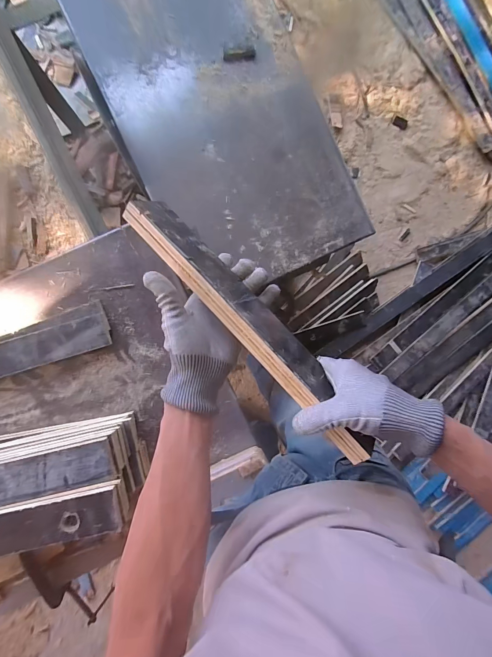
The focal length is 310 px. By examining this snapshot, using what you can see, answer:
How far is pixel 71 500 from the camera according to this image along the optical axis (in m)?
0.458

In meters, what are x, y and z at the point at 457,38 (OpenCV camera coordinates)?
(0.842, -1.150, 1.243)

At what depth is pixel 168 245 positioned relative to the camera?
0.368m

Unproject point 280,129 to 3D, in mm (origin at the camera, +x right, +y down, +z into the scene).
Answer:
(67, -387, 608)

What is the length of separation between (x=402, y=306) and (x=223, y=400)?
105.0cm

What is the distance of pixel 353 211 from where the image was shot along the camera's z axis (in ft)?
2.036

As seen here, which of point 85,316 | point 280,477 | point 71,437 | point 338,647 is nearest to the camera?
point 338,647

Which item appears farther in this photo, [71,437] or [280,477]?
[71,437]

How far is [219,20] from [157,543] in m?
0.843

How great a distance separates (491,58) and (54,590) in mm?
2196

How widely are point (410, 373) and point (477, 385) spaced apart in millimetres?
322

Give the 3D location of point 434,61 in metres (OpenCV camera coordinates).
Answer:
(0.758, -1.070, 1.258)

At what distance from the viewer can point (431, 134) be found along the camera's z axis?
132.9cm

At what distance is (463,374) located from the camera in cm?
140.6

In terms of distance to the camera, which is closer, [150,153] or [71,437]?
[71,437]

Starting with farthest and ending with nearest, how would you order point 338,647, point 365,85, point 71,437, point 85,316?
point 365,85 > point 85,316 > point 71,437 > point 338,647

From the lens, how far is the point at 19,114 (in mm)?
663

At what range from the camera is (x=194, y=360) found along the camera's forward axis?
36.0 cm

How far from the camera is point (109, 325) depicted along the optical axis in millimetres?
613

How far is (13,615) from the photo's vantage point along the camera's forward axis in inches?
56.29

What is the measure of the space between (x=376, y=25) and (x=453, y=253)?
3.200 ft

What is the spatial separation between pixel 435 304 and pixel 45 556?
4.937 ft

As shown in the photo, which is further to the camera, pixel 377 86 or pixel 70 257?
pixel 377 86
